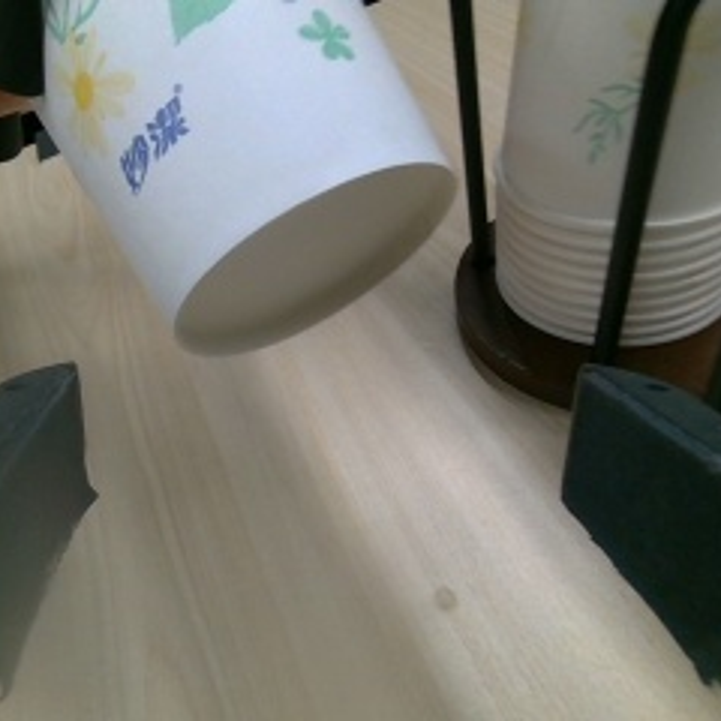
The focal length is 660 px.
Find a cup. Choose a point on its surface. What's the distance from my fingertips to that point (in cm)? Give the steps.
Where the fingertips would meet: pixel (317, 398), depth ≈ 11.2 cm
Cup: pixel (229, 112), depth ≈ 9.4 cm
Ahead = object depth − fingertip depth = 9.4 − 11.2 = -1.8 cm
Right of the fingertips ≈ -1.4 cm
Down from the fingertips ≈ -4.2 cm
Distance = √(ahead² + right² + down²) = √((-1.8)² + (-1.4)² + (-4.2)²) = 4.8 cm
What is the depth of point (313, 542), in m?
0.195
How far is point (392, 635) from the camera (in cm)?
17.0
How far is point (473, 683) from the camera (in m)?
0.157
